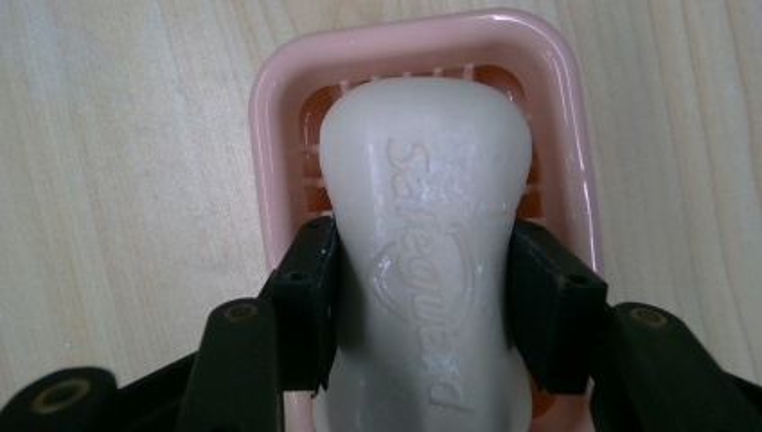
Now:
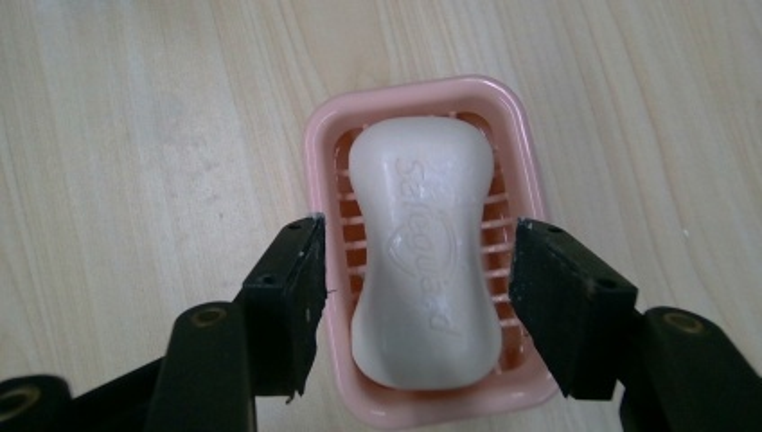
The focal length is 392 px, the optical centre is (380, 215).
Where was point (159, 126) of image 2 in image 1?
[67, 72]
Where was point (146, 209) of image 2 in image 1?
[56, 187]
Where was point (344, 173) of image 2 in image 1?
[315, 150]
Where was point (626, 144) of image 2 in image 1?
[701, 116]
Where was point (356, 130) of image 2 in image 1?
[333, 89]
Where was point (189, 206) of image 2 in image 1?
[114, 183]
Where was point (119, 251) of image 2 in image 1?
[23, 240]
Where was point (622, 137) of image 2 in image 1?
[697, 106]
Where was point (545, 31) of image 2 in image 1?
out of view
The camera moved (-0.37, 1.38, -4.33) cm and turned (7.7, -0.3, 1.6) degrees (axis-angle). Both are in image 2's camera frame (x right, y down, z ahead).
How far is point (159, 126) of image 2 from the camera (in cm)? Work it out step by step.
Same point in image 1: (67, 72)
Lens distortion: small
Corrected for the turn = (67, 72) rotated by (-7.7, 0.3, -1.6) degrees = (79, 138)
Parallax in x = 79 - 159 = -80 px
Pixels from centre = 79 - 380 = -301 px
Depth = (focal length * move right - pixels from centre * move ahead) / parallax = (392 * (-0.37) - (-301) * (-4.33)) / (-80) = (-145.04 - 1303.33) / (-80) = -1448.37 / (-80) = 18.1 cm
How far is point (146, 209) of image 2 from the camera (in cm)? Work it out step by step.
Same point in image 1: (56, 187)
Lens distortion: small
Corrected for the turn = (56, 187) rotated by (-7.7, 0.3, -1.6) degrees = (59, 249)
Parallax in x = 59 - 146 = -87 px
Pixels from centre = 59 - 380 = -321 px
Depth = (focal length * move right - pixels from centre * move ahead) / parallax = (392 * (-0.37) - (-321) * (-4.33)) / (-87) = (-145.04 - 1389.93) / (-87) = -1534.97 / (-87) = 17.6 cm
